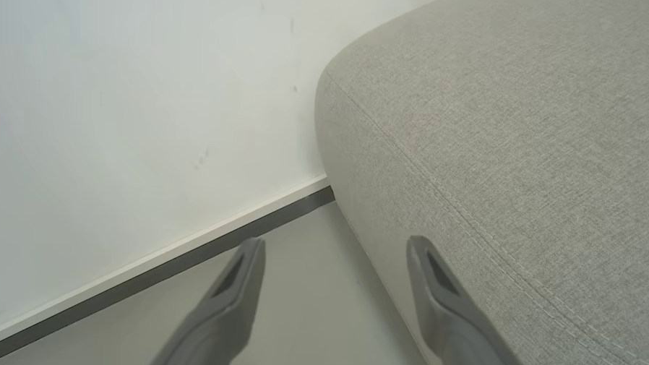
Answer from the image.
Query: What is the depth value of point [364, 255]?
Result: 654 millimetres.
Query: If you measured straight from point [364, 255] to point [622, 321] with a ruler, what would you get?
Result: 512 millimetres.
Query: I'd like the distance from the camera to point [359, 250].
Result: 665 millimetres.
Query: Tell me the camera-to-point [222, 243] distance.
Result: 760 millimetres.
